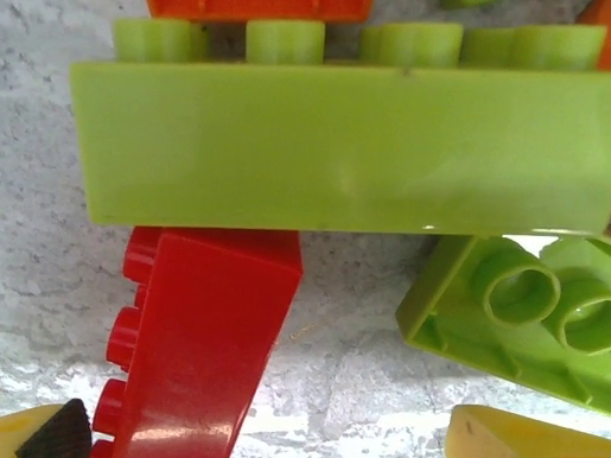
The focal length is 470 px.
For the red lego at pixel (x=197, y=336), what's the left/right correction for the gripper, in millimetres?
10 mm left
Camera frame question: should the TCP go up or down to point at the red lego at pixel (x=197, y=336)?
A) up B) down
A
